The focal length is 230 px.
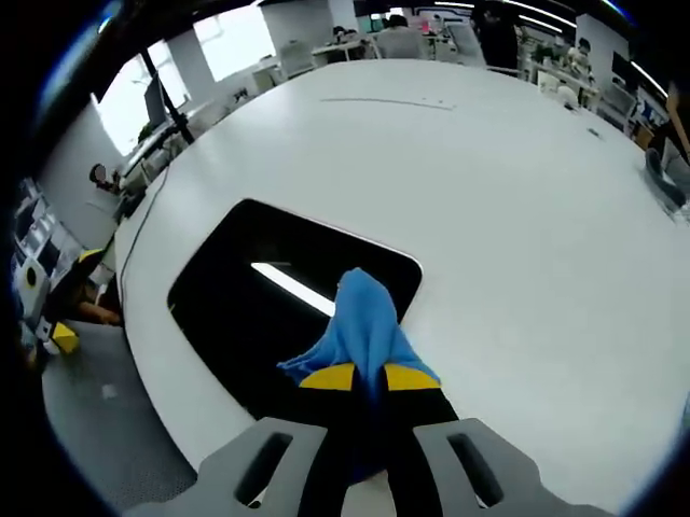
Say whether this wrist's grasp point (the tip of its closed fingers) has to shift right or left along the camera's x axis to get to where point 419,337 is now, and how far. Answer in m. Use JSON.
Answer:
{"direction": "right", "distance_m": 0.027}

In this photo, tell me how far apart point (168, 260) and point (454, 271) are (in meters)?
0.325

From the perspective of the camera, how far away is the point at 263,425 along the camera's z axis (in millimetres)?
54

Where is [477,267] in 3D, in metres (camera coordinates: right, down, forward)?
(0.086, 0.003, 0.150)

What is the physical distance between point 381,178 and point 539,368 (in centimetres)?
21.6

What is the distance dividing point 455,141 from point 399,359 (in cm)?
26.0

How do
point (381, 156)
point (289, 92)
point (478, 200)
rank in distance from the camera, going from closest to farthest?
point (478, 200) < point (381, 156) < point (289, 92)

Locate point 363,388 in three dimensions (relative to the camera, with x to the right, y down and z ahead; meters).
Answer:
(0.003, 0.059, 0.096)

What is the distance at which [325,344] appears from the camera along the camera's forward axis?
121 mm

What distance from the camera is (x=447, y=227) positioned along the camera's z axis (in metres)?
0.172

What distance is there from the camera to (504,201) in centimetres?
17.6

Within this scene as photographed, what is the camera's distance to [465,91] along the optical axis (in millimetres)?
353

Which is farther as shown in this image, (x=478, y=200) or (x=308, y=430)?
(x=478, y=200)

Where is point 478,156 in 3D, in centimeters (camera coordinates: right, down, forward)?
(13.9, -12.4, 21.6)

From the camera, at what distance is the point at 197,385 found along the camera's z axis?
135mm

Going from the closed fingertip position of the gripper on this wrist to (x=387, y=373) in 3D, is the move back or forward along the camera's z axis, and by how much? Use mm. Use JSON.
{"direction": "back", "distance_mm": 33}

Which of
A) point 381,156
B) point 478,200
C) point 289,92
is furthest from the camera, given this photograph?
point 289,92

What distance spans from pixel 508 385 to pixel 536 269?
0.297 feet

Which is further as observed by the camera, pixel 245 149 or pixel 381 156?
pixel 245 149

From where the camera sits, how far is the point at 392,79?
1.457 ft

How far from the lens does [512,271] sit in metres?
0.142

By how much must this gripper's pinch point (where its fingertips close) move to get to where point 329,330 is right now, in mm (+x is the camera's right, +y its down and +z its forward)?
(-27, -18, -3)

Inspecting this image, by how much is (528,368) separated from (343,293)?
5.17 inches

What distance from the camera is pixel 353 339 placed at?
0.365ft

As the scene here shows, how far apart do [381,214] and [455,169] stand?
3.97 inches

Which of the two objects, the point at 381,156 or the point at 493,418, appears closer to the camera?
the point at 493,418

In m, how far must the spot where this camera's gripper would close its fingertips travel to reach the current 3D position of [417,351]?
0.025
